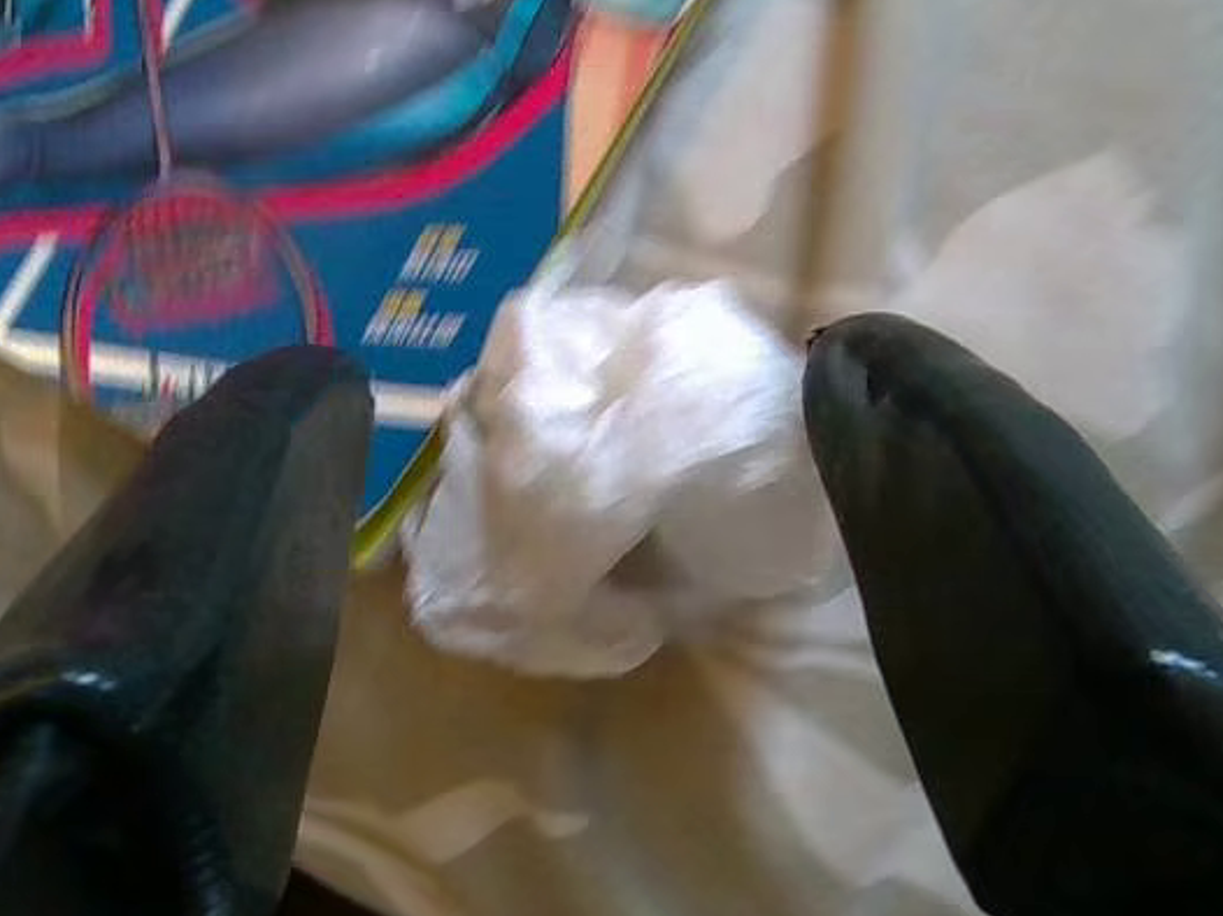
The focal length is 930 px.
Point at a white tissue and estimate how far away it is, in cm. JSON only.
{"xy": [626, 491], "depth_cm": 10.4}
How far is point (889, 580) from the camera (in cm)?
8.3
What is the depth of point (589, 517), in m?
0.105
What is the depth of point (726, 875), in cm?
13.8
